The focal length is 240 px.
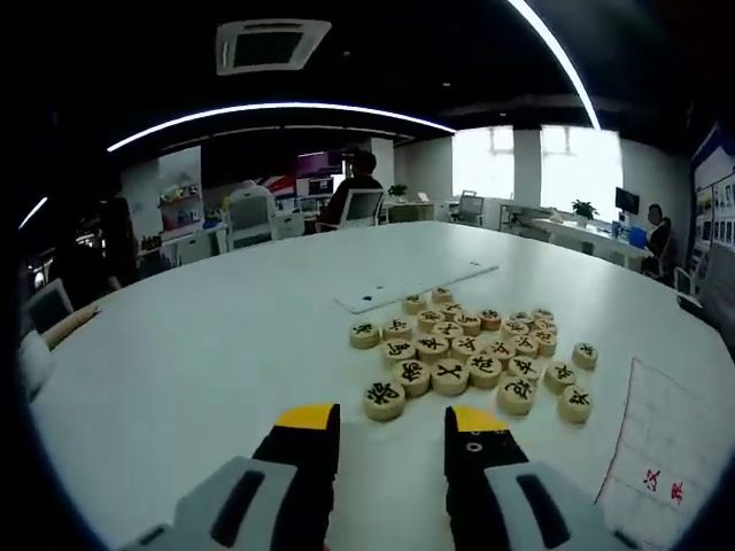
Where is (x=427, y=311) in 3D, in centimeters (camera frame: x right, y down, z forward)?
(4.4, 1.5, 23.9)

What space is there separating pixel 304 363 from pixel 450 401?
0.376 ft

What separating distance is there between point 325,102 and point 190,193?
250.1 centimetres

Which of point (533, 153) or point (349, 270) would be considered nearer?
point (349, 270)

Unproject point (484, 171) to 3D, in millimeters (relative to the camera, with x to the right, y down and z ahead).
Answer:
(2138, -2678, 4392)

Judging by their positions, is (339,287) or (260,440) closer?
(260,440)

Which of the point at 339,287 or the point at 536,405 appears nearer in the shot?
the point at 536,405

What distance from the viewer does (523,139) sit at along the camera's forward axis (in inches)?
135.76

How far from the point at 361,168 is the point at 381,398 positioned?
2.052m

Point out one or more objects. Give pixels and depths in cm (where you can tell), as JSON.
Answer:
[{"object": "printed chessboard", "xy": [666, 454]}, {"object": "long white ruler-like strip", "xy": [420, 285], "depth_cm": 33.2}, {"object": "white table", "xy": [217, 344], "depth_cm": 20.2}]

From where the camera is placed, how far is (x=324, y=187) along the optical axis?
2.854 meters

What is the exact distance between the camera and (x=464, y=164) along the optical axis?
4.722 meters

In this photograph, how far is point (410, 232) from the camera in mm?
743

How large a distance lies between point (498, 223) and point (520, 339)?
4834 mm

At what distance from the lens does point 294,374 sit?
0.171m

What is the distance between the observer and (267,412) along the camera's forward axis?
13.3 centimetres

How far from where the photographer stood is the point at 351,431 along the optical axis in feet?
0.411

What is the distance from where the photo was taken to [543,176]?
3.402 m
